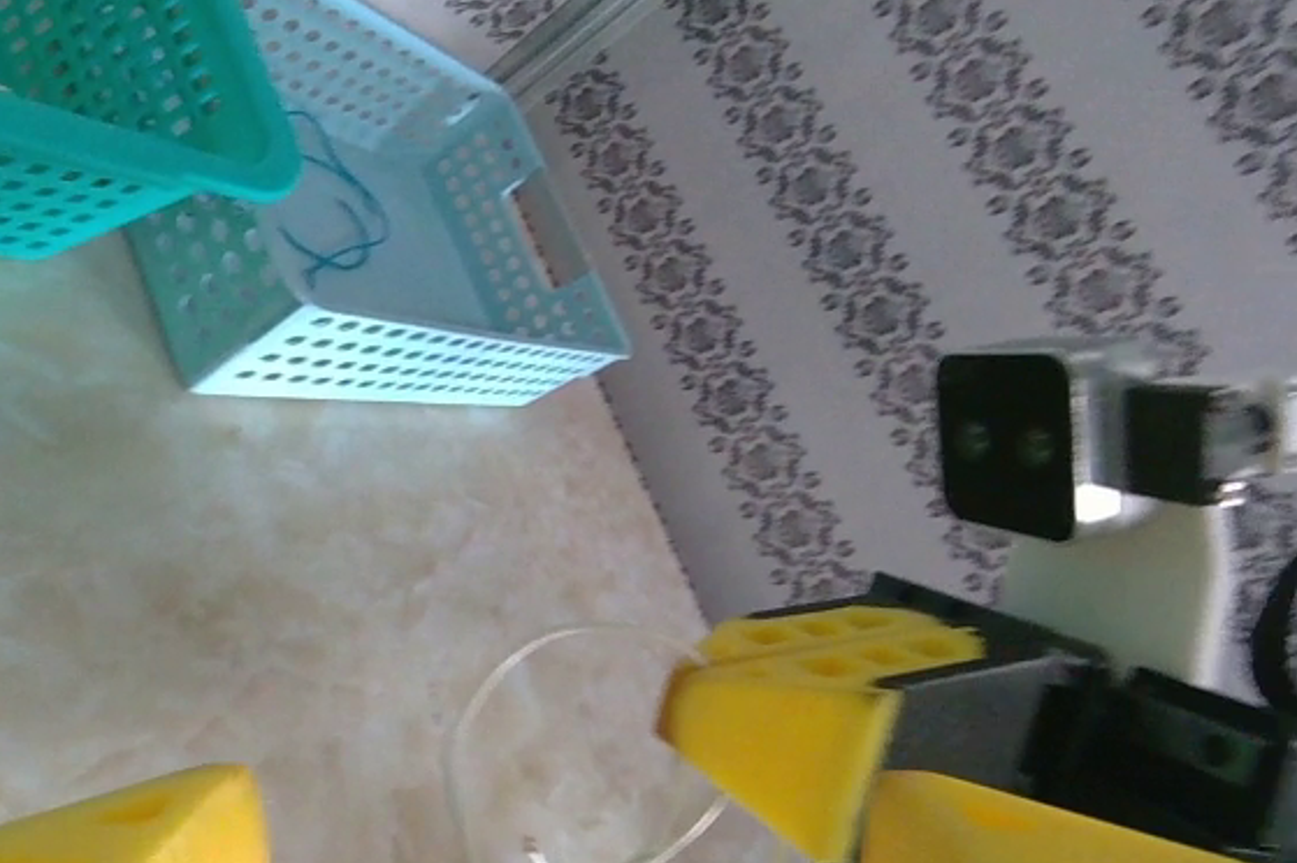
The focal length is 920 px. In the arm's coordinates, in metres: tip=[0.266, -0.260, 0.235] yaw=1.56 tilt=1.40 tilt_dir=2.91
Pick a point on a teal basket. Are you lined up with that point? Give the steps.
Teal basket: at (49, 77)
Spot straight below the gripper: below the picture
Error right in the picture ≈ -0.101 m
Error up in the picture ≈ 0.318 m
Picture right, in the arm's axes = (cos(yaw), sin(yaw)) = (cos(1.56), sin(1.56)) = (0.011, 1.000)
Picture up, in the arm's axes = (-sin(yaw), cos(yaw)) = (-1.000, 0.011)
Move = error right × picture right + error up × picture up = -0.101 × (0.011, 1.000) + 0.318 × (-1.000, 0.011) = (-0.319, -0.098) m
New position = tip + move = (0.266, -0.260) + (-0.319, -0.098) = (-0.053, -0.358) m
Length of the move = √((-0.319)² + (-0.098)²) = 0.334 m
Lined up (within 0.02 m)? 0.334 ≥ 0.02, so no
